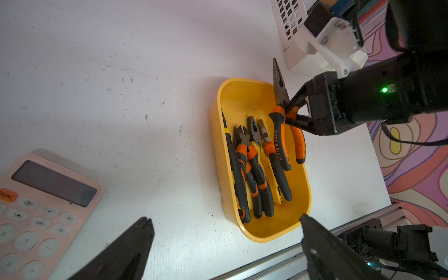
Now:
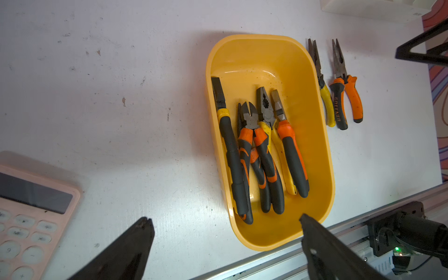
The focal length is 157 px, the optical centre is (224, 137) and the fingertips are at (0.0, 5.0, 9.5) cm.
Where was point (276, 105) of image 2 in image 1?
[262, 130]
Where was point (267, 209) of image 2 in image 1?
[260, 214]
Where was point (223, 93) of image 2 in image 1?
[224, 117]
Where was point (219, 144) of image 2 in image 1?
[226, 150]
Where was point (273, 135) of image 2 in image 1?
[261, 153]
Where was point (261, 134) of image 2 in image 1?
[253, 150]
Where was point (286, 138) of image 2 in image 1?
[271, 154]
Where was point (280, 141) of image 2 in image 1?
[267, 157]
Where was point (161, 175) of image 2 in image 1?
[171, 181]
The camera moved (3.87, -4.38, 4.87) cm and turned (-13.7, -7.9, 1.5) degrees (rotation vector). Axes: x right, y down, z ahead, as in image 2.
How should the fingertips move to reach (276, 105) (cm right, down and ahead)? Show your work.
In image 1: (262, 130)
Lens distortion: small, but non-square pixels can throw off triangulation
Estimated depth ≈ 25.5 cm
Right of the camera ≈ 8.5 cm
Down from the camera ≈ -4.9 cm
From the fingertips = (right, down, depth) − fingertips = (8.5, -4.9, 25.5) − (0.0, 5.0, 9.5) = (8.5, -9.9, 16.0) cm
Would closing now pinch that exact spot? no
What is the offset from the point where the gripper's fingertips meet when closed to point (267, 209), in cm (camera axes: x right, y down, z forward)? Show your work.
In image 1: (260, 214)
Lens distortion: small
Without the rotation = (260, 214) rotated by (13.7, 7.9, -1.5) degrees = (281, 173)
Parallax in y = 173 − 209 = -36 px
Pixels from centre = 173 − 137 = 36 px
Depth = (focal length × move down − pixels from centre × move ahead) / parallax = (157 × (-4.38) − 36 × 4.87) / (-36) = (-687.66 − 175.32) / (-36) = -862.98 / (-36) = 24.0 cm
Right of the camera ≈ 6.6 cm
Down from the camera ≈ 10.3 cm
From the fingertips = (right, down, depth) − fingertips = (6.6, 10.3, 24.0) − (0.0, 5.0, 9.5) = (6.6, 5.3, 14.5) cm
Would closing now pinch that exact spot? no
